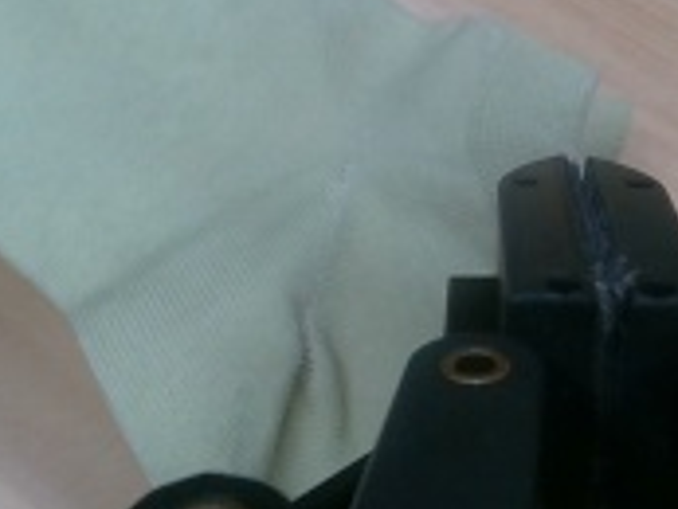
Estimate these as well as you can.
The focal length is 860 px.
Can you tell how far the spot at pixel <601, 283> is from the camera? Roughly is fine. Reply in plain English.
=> About 79 millimetres from the camera.
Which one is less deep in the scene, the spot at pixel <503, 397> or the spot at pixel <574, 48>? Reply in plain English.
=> That's the spot at pixel <503, 397>.
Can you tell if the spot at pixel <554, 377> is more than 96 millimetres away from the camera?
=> No
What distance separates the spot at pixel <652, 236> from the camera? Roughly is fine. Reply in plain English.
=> Close to 83 millimetres.
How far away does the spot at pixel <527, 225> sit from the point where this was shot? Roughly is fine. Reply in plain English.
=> Estimated at 88 millimetres.
